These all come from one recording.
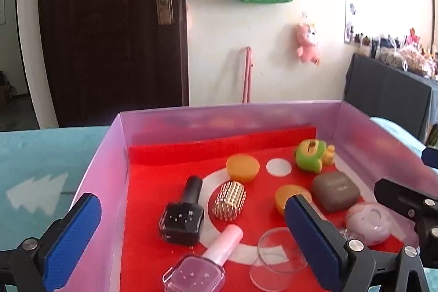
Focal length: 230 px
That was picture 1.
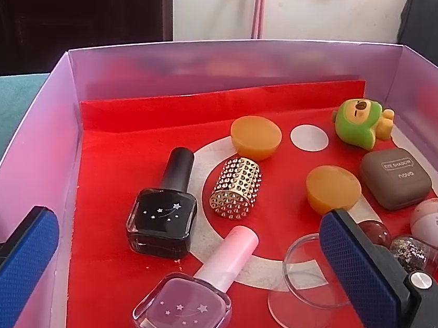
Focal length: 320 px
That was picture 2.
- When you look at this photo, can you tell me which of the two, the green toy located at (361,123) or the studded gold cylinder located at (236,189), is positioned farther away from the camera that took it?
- the green toy
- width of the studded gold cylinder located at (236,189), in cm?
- 2.5cm
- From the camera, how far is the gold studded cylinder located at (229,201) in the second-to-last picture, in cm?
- 18.9cm
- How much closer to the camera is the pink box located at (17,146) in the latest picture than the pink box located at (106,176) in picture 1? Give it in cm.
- 5.1cm
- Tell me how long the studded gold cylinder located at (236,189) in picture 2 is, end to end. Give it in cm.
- 3.8cm
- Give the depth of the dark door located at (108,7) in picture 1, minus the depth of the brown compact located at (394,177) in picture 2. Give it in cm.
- 62.9cm
